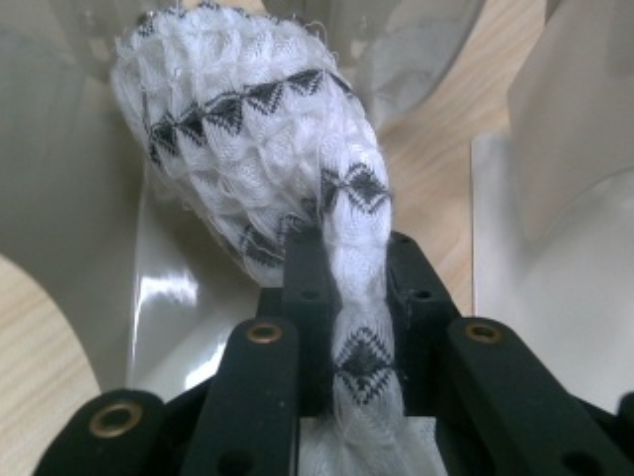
Find the depth of the spot at (x=329, y=88). I need it in cm.

Roughly 9.8 centimetres from the viewpoint.

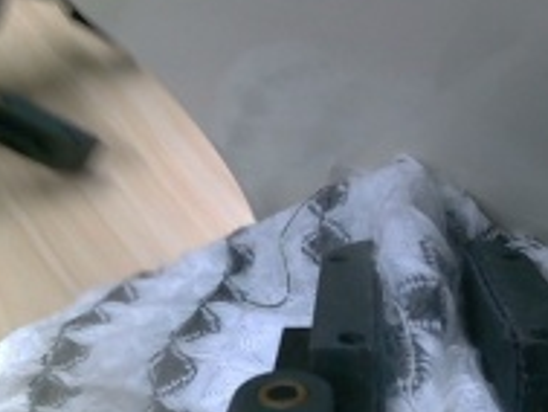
Find the depth of the patterned white cloth located at (x=187, y=358). I need it in cm.

Roughly 10.6 centimetres from the viewpoint.

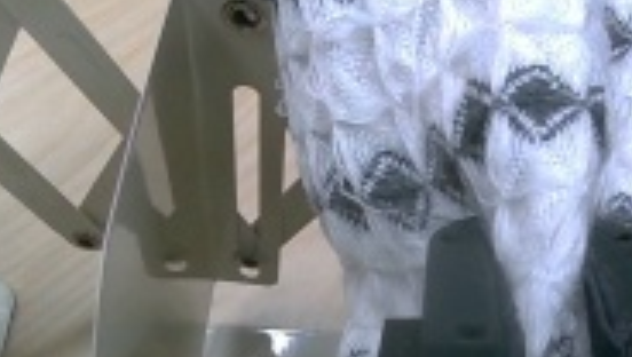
Find the depth of the spot at (x=221, y=97). I need it in cm.

Roughly 18.5 centimetres from the viewpoint.

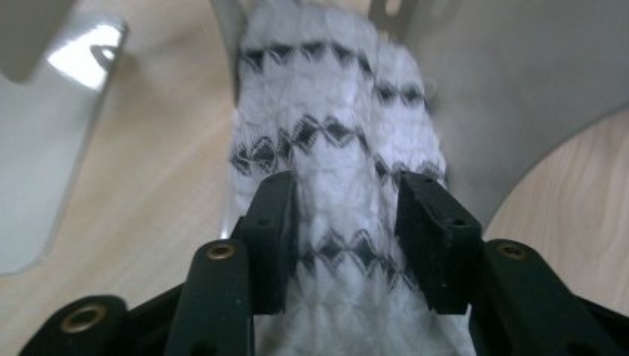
Find the depth of the spot at (x=496, y=252). I need it in cm.

Roughly 6.7 centimetres from the viewpoint.

